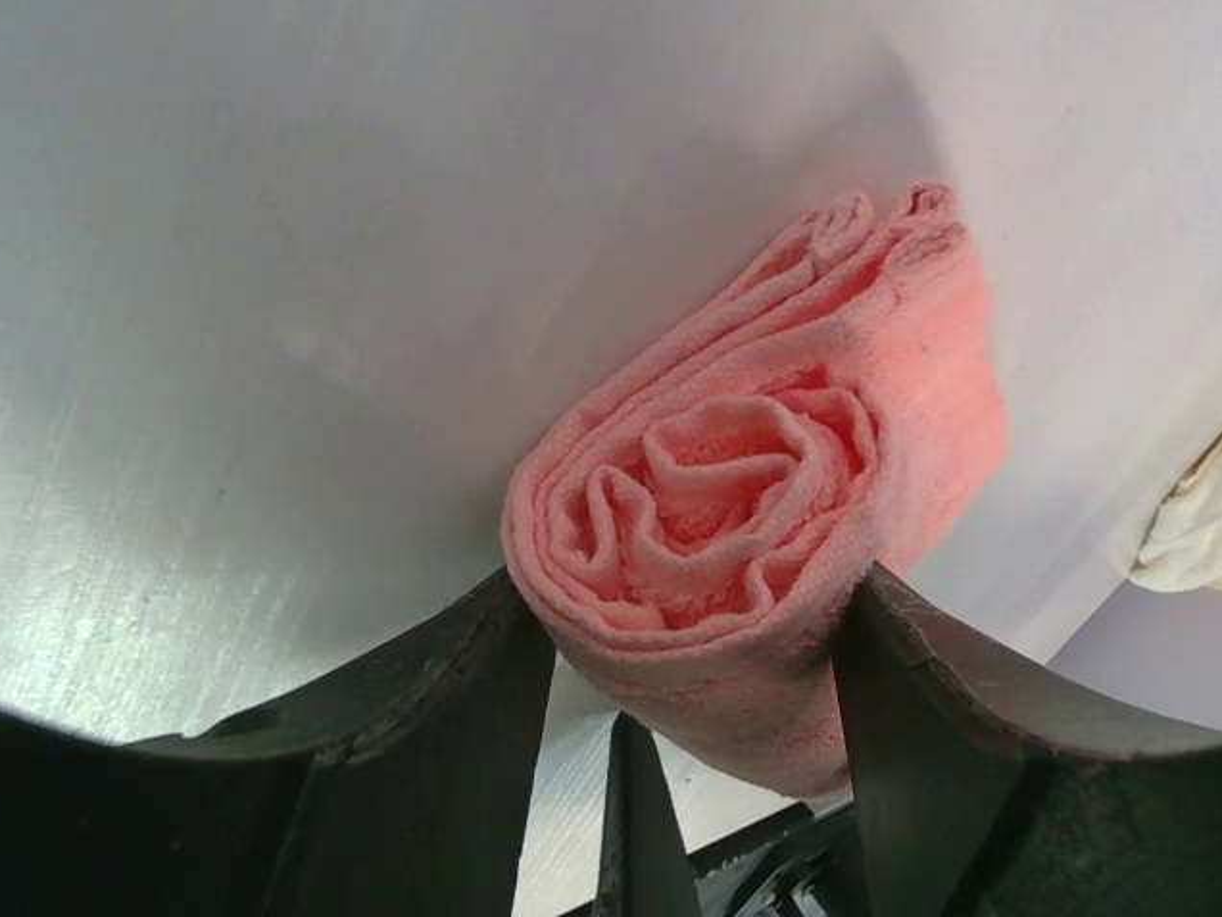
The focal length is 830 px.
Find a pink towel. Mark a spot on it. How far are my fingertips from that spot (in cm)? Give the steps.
Where the fingertips would meet: pixel (687, 557), depth: about 14.9 cm
Pink towel: pixel (779, 454), depth: about 12.1 cm
Ahead = object depth - fingertip depth = 12.1 - 14.9 = -2.8 cm
Right of the fingertips: about 1.4 cm
Down from the fingertips: about -1.8 cm
Total distance = sqrt(ahead^2 + right^2 + down^2) = sqrt((-2.8)^2 + 1.4^2 + (-1.8)^2) = 3.6 cm
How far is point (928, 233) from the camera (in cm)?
12.7
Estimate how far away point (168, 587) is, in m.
0.102
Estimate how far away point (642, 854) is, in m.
0.190
